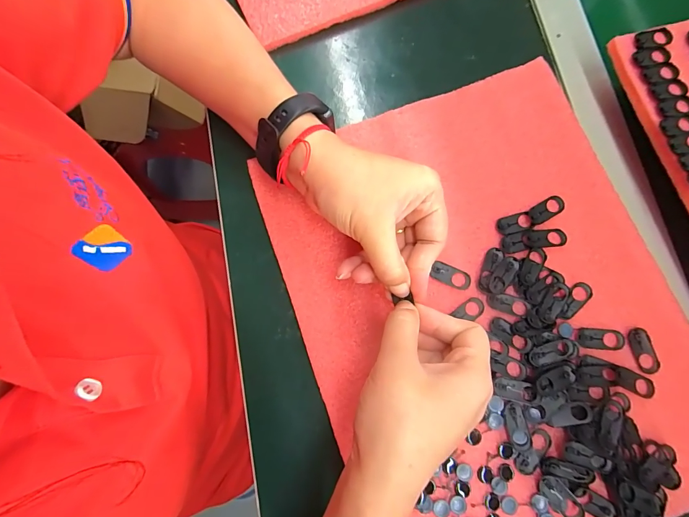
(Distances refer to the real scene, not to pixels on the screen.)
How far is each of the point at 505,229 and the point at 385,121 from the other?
0.423 ft

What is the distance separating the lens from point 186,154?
0.71 m

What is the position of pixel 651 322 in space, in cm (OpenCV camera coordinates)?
(21.9, 4.6, 25.4)

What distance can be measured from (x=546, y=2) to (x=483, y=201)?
8.32 inches

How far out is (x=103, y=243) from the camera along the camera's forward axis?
201 millimetres

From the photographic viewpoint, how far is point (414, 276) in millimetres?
230

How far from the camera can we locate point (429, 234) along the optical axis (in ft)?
0.75

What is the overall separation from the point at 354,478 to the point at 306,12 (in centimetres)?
35.0

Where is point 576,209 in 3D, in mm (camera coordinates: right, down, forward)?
(178, -38, 273)

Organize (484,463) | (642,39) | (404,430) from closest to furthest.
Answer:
1. (404,430)
2. (484,463)
3. (642,39)

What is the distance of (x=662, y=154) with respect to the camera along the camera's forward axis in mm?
253

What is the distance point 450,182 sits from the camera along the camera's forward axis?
0.28 meters

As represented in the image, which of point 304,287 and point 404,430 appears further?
point 304,287

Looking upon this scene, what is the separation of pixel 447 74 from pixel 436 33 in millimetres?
44

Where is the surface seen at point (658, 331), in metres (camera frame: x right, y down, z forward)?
(0.223, 0.052, 0.253)

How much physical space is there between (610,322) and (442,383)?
0.16 metres

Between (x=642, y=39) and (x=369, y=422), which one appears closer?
(x=369, y=422)

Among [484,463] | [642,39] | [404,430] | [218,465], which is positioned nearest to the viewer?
[404,430]

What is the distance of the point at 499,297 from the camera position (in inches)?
10.28

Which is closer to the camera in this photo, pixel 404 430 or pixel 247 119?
pixel 404 430

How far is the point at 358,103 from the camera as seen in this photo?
0.30m

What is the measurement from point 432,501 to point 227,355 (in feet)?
0.68

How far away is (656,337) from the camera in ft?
0.83
